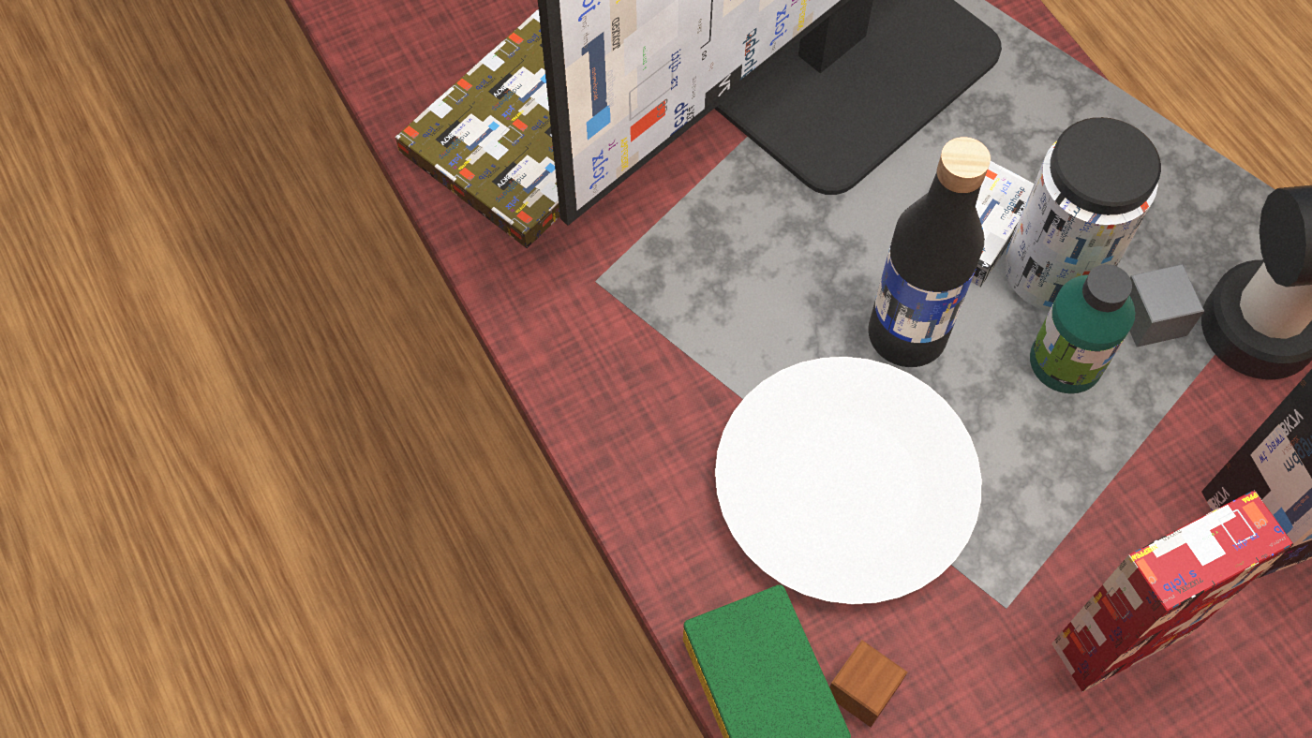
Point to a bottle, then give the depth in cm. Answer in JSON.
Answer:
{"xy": [1083, 330], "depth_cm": 102.8}

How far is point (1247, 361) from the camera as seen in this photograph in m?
1.09

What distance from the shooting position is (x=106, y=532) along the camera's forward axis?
177.3cm

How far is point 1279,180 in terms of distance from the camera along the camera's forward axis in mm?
1995

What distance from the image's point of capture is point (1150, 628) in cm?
87.6

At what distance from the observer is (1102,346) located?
3.392ft

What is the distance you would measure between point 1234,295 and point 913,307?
0.841 ft

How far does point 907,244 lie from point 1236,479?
0.28 m

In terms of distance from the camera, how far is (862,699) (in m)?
0.97

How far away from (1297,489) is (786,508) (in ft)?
1.09

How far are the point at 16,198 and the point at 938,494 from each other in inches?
56.19

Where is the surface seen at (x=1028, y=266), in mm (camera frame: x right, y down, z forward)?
(273, -75, 1098)

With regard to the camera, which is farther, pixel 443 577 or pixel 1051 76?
pixel 443 577

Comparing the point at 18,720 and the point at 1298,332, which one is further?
the point at 18,720

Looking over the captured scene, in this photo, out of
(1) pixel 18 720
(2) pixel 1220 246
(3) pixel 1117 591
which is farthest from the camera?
(1) pixel 18 720

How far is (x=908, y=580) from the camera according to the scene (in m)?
1.02

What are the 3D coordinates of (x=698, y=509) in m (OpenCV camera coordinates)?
(0.030, 0.099, 1.063)

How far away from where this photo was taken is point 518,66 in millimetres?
1206
